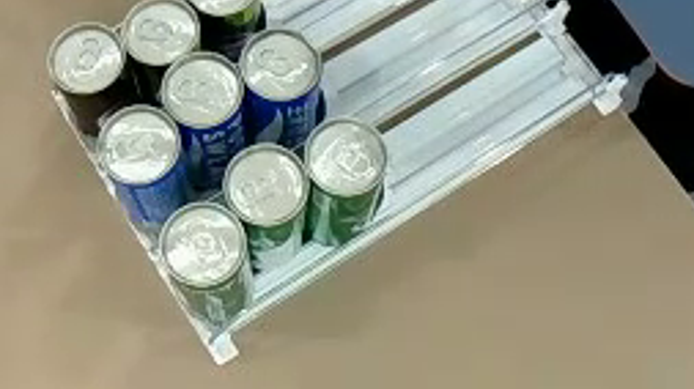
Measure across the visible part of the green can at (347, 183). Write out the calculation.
Real span ≈ 4.3 cm
Edges: (311, 183), (382, 183)
Span in pixels = 382 - 311 = 71 px
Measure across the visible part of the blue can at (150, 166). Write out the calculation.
Real span ≈ 4.7 cm
Edges: (112, 185), (181, 151)
Span in pixels = √((181 - 112)² + (185 - 151)²) = 77 px
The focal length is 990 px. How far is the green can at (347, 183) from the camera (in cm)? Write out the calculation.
Distance = focal length · real span / span in pixels = 990 · 4.3 / 71 = 60.0 cm
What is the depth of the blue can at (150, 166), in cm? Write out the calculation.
Distance = focal length · real span / span in pixels = 990 · 4.7 / 77 = 60.4 cm
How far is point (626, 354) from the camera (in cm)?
71.8
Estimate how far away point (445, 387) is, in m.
0.700
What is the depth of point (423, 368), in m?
0.703
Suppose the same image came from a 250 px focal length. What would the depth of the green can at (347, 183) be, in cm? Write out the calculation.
Distance = focal length · real span / span in pixels = 250 · 4.3 / 71 = 15.1 cm
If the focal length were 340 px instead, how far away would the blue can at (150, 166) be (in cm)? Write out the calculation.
Distance = focal length · real span / span in pixels = 340 · 4.7 / 77 = 20.8 cm
